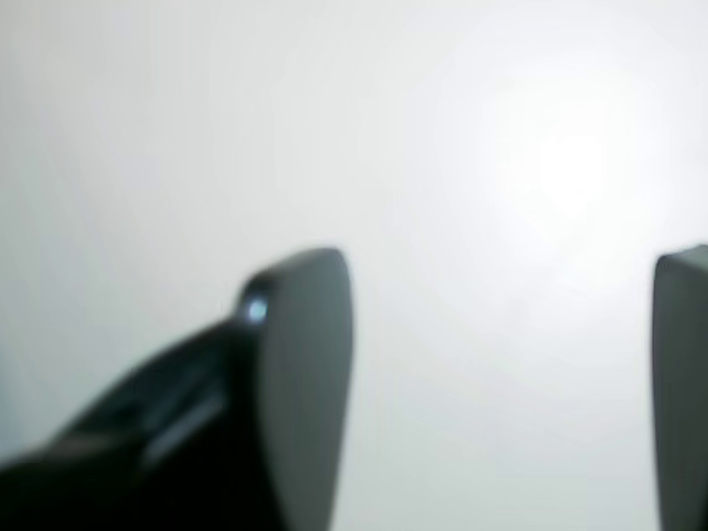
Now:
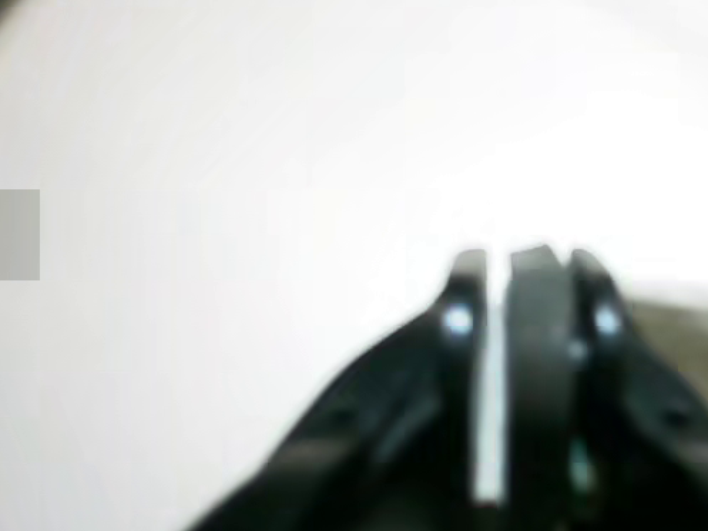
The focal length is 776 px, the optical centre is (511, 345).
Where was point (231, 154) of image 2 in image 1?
out of view
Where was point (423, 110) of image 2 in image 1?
out of view
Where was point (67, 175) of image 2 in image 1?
out of view
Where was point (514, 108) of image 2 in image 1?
out of view
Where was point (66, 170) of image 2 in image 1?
out of view
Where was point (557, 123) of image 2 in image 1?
out of view
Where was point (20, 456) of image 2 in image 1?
out of view
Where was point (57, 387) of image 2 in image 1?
out of view
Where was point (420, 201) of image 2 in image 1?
out of view
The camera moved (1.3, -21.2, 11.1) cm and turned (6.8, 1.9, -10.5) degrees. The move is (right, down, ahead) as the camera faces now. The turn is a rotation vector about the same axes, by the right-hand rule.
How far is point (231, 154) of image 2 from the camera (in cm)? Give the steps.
Match in image 1: out of view, so can't triangulate
Estimated depth ≈ 30.2 cm
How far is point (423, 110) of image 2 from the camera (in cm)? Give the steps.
Match in image 1: out of view, so can't triangulate
Estimated depth ≈ 30.3 cm
